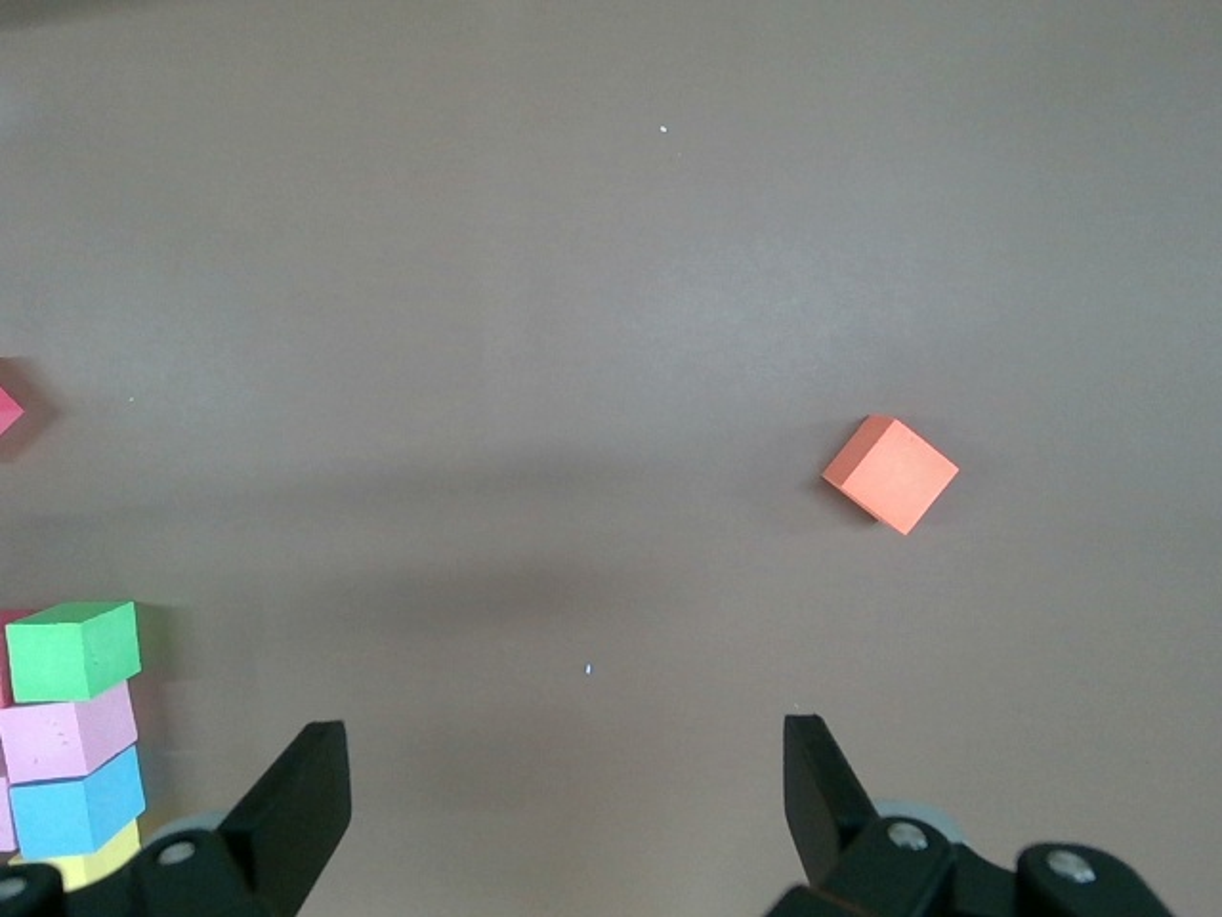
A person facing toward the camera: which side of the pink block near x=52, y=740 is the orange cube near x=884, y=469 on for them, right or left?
left
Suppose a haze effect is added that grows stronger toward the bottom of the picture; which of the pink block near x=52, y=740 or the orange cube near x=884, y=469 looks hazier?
the pink block
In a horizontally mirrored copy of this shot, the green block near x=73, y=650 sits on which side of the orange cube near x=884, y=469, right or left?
right
